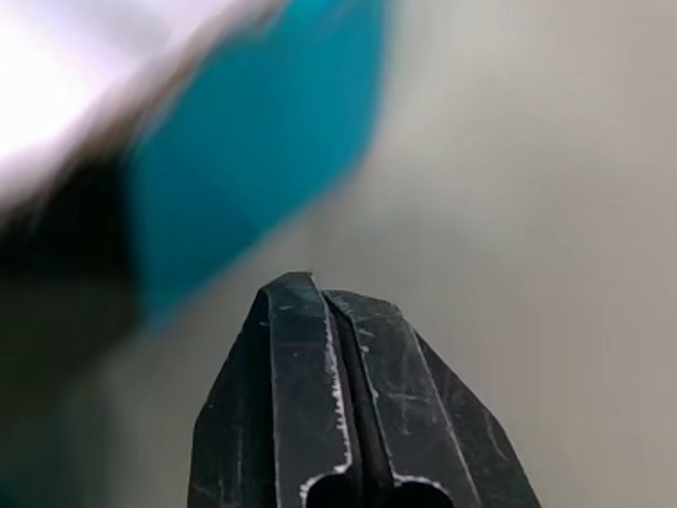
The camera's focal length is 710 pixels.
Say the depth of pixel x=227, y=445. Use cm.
About 6.0 cm

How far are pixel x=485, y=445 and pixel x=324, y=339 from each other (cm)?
About 1.8 cm

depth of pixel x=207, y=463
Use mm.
About 59 mm

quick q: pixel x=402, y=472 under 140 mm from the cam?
Yes

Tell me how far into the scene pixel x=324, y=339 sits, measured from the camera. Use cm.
About 7.0 cm

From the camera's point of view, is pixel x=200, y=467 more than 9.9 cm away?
No

